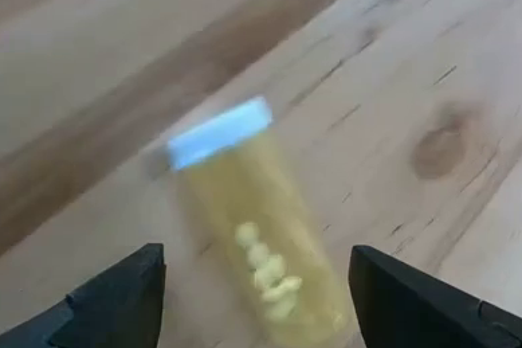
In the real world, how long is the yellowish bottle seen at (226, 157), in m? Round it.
Looks like 0.07 m.
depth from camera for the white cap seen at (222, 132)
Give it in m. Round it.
0.12 m or so.
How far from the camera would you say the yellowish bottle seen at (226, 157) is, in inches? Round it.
It's about 5 in away.
